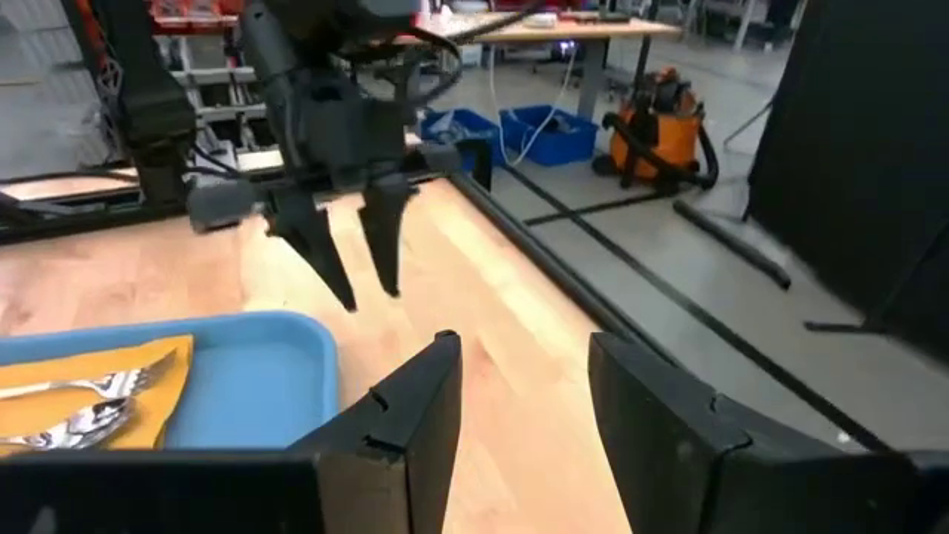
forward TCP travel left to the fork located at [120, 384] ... 21.2 cm.
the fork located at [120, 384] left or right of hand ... Left.
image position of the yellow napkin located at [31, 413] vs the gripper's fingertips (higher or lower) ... Lower.
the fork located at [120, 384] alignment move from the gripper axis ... Left by 28.3 cm, down by 15.4 cm.
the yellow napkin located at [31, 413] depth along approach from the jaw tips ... 18.8 cm.
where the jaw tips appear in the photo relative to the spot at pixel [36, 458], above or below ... Above.
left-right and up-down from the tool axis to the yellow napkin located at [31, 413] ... Left by 33.2 cm, down by 16.2 cm.
